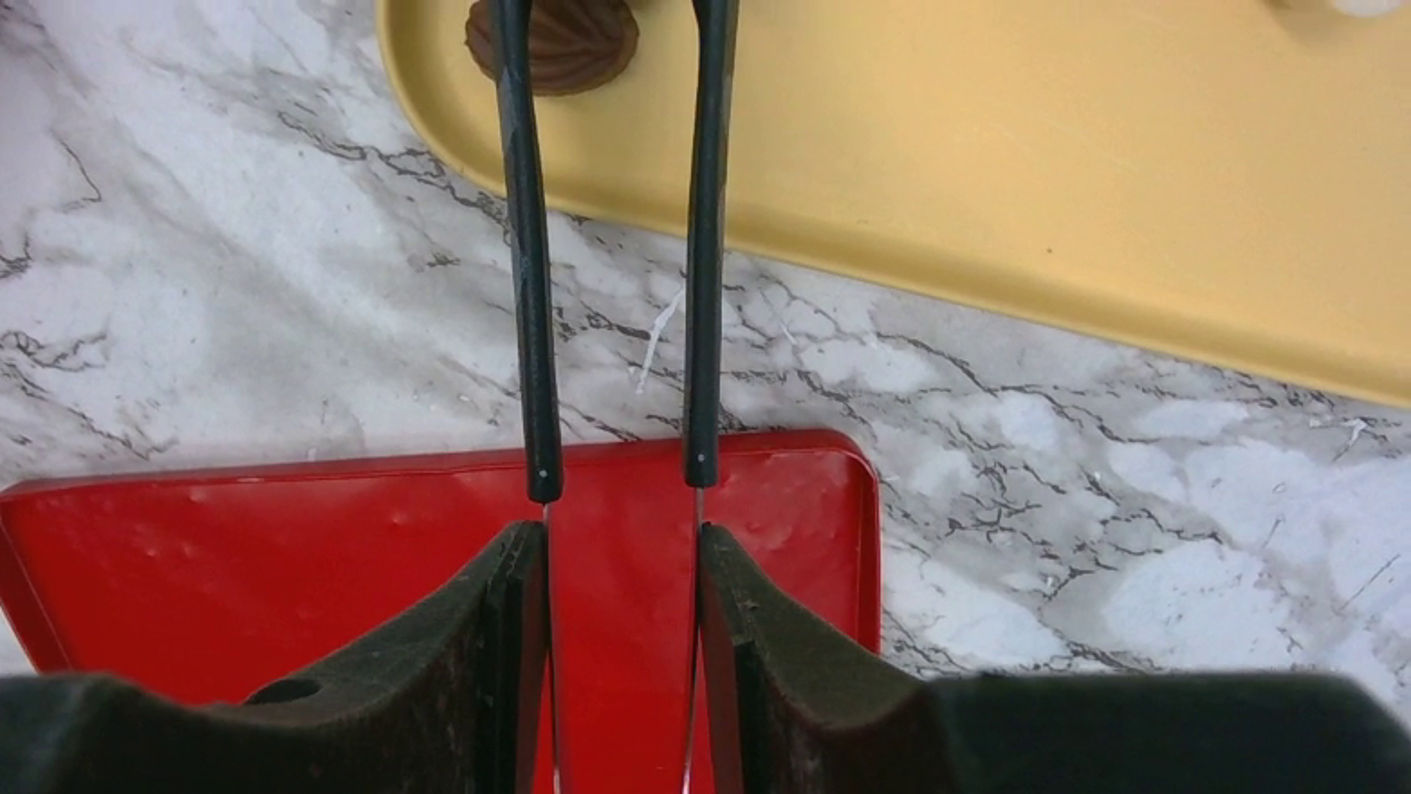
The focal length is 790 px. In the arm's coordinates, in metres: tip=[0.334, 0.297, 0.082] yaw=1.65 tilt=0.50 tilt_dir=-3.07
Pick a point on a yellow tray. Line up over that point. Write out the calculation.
Yellow tray: pixel (1054, 145)
Spot straight below the gripper: (630, 420)
Offset right in the image ≈ 0.100 m
Offset up in the image ≈ 0.069 m
Image right, in the arm's axes = (cos(yaw), sin(yaw)) = (cos(1.65), sin(1.65)) = (-0.079, 0.997)
Image up, in the arm's axes = (-sin(yaw), cos(yaw)) = (-0.997, -0.079)
Move = offset right × image right + offset up × image up = 0.100 × (-0.079, 0.997) + 0.069 × (-0.997, -0.079) = (-0.077, 0.094) m
Target = tip + move = (0.334, 0.297) + (-0.077, 0.094) = (0.257, 0.391) m
Distance to move = √((-0.077)² + 0.094²) = 0.122 m
Lined up to begin with (within 0.02 m)? 0.122 ≥ 0.02, so no
